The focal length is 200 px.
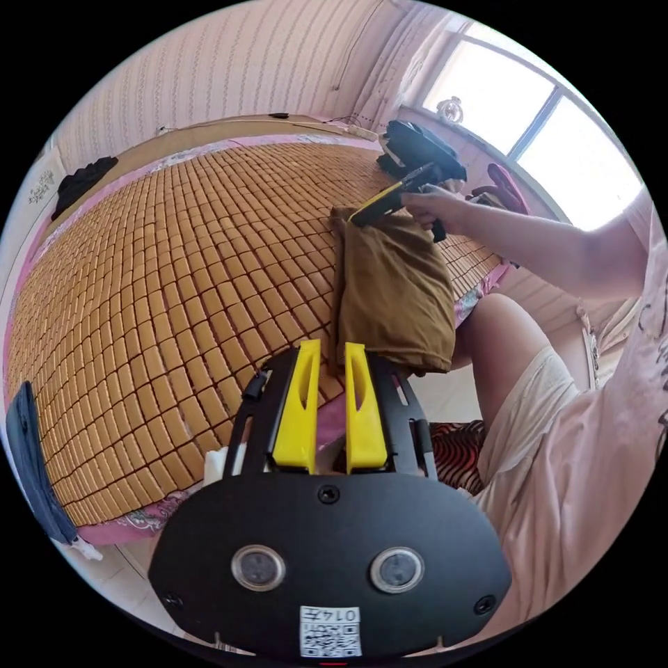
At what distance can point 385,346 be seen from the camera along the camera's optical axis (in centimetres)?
22.2

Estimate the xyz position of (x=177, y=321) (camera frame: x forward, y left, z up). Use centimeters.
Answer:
(18.0, 18.2, 2.2)

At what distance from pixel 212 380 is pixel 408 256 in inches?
12.87

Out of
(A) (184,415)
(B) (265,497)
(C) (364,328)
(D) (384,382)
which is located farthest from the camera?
(C) (364,328)

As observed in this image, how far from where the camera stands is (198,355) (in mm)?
176

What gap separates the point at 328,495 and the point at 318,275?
9.78 inches

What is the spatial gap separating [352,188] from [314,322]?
1.343 ft

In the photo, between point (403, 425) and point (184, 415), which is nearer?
point (403, 425)

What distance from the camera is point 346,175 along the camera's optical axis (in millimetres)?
442

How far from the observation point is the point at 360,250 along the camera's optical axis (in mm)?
274

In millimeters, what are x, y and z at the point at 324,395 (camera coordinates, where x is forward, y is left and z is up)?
(198, 13, -56)

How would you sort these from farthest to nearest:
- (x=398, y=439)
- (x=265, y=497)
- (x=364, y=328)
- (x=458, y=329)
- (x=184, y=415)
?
(x=458, y=329)
(x=364, y=328)
(x=184, y=415)
(x=398, y=439)
(x=265, y=497)

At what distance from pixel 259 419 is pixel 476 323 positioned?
45.8 cm

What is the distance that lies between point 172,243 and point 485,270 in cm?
69.3

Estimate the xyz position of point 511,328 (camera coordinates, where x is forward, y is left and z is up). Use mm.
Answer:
(286, -330, 25)

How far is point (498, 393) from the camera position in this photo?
0.259 metres

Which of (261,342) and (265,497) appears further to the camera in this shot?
(261,342)

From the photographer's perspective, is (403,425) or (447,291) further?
(447,291)

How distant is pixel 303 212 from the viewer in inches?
12.15

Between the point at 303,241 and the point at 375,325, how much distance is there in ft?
0.569

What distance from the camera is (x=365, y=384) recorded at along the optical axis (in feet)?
0.290

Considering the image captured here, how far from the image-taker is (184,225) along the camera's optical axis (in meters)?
0.232

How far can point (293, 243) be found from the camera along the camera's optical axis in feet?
0.878
